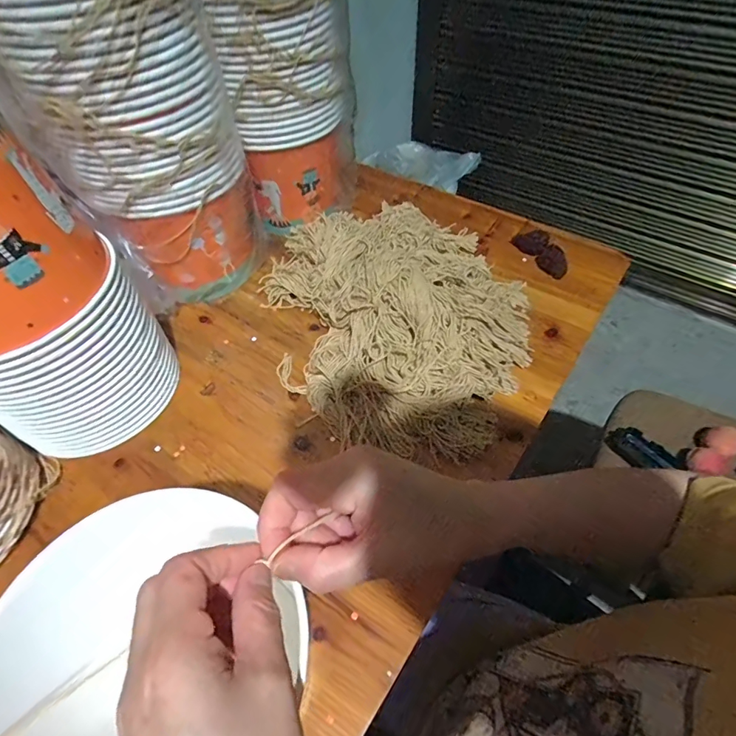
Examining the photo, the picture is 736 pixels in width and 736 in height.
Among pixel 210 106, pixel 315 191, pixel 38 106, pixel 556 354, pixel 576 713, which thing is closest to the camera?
pixel 576 713

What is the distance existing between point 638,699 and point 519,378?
0.911 ft

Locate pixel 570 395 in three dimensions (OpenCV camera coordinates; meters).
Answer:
(0.575, 0.079, 1.212)

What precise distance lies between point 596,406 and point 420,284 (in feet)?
3.236

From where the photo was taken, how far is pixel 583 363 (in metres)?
1.261

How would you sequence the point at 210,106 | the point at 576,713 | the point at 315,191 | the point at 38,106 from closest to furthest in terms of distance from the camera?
the point at 576,713, the point at 38,106, the point at 210,106, the point at 315,191

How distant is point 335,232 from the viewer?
0.521m

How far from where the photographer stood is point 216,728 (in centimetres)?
14.4

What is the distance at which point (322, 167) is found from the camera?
0.543 m

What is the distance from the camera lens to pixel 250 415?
17.19 inches

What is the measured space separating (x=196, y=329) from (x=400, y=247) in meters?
0.261

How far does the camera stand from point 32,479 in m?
0.390

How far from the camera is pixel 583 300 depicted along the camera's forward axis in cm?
51.3

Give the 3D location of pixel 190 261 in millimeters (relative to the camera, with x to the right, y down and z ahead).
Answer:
(-200, -120, 482)

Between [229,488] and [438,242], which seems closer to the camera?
[229,488]

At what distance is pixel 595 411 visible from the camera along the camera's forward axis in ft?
3.927

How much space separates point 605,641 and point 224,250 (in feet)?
1.654

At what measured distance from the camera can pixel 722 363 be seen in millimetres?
1308

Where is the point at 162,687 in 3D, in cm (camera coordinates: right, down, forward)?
(-7.2, 11.2, 15.0)

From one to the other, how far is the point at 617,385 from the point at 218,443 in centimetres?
119.9

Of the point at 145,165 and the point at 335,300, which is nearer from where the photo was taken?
the point at 145,165

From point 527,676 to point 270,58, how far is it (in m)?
0.585

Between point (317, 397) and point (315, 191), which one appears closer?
point (317, 397)
